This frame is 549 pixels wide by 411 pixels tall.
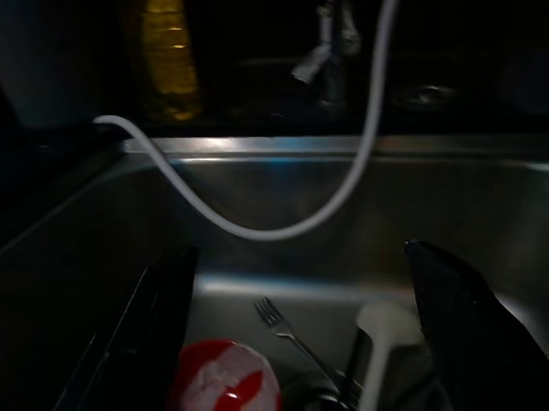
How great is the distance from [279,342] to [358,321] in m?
0.093

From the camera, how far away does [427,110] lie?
14.21 inches

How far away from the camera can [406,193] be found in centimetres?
35.5

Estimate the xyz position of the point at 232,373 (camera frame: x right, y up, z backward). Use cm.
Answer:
(-4.2, -18.0, -35.2)

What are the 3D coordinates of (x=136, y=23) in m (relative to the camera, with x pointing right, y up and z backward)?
(-0.154, 0.197, -0.387)

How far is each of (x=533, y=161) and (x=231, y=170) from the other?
29.7 cm

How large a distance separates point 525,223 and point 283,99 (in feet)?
0.940

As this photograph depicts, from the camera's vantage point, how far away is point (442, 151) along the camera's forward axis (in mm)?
341

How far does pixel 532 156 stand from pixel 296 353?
1.012 feet

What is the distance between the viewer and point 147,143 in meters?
0.386

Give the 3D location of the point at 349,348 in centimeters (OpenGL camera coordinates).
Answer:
(8.2, -16.3, -37.4)

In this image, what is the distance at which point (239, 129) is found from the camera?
388 mm

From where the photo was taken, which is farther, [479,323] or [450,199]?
[450,199]

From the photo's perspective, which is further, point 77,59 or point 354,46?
point 77,59

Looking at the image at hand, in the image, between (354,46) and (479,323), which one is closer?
(479,323)

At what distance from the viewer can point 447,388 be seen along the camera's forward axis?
8.0cm

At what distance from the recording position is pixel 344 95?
1.235ft

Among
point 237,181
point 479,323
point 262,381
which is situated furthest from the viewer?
point 237,181

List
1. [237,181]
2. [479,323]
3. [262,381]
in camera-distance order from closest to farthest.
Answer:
[479,323]
[262,381]
[237,181]

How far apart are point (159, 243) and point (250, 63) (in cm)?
24.4

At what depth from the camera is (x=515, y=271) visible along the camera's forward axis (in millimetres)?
350

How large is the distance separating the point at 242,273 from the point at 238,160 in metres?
0.144

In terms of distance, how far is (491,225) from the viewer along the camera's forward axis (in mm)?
346
